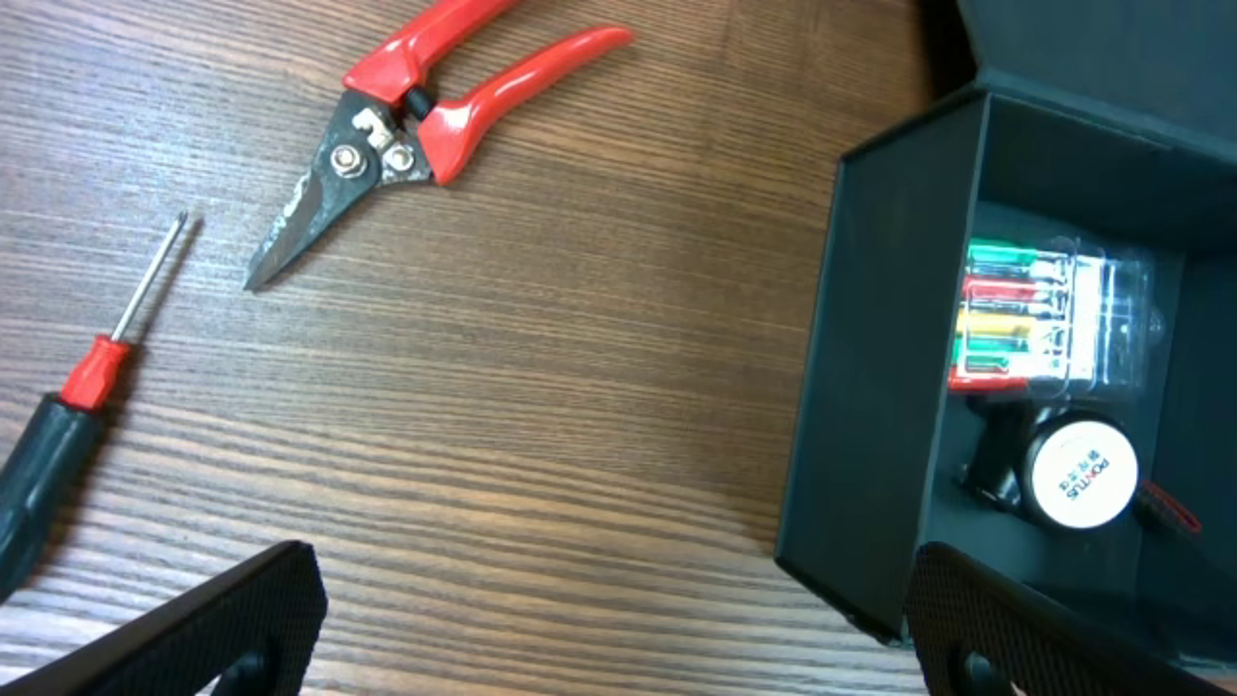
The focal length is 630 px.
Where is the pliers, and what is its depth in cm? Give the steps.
Pixel: (372, 155)
Edges: (361, 60), (453, 179)
Span in pixels = √((453 − 361)² + (179 − 60)²) = 150 px
Physical span ≈ 5.1 cm
Depth = focal length × physical span / span in pixels = 630 × 5.1 / 150 = 21.4 cm
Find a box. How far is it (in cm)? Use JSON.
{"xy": [1079, 145], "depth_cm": 22.2}
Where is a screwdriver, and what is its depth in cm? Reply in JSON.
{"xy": [53, 451], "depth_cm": 20.4}
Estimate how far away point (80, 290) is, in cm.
21.7
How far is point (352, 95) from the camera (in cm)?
22.4
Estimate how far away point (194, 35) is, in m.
0.223
